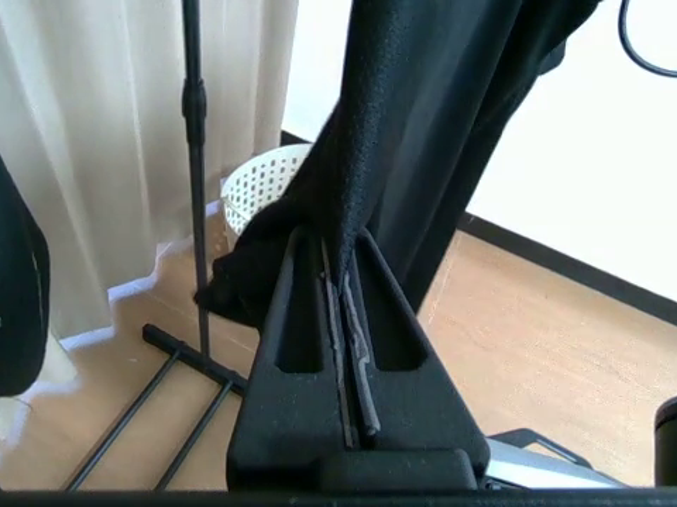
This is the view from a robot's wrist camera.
- If I'm looking through this camera, how far away is the spot at (38,135) in m? Format: JSON
- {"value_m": 0.65}
- Find the distance between the spot at (246,114) and the camera. Use m. Format: JSON
- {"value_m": 1.38}
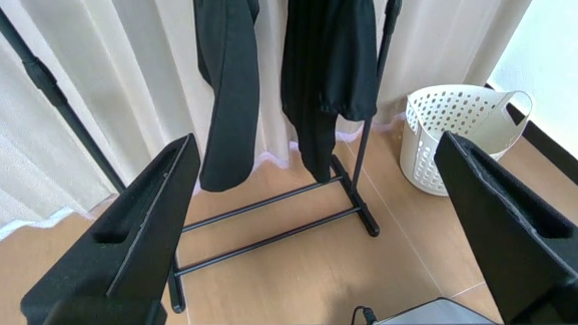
- If I'm looking through this camera, how far away is the spot at (272,317) in m? Format: JSON
- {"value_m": 1.06}
- Find the distance between the spot at (180,63) and the camera. Use m. Format: JSON
- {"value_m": 0.97}
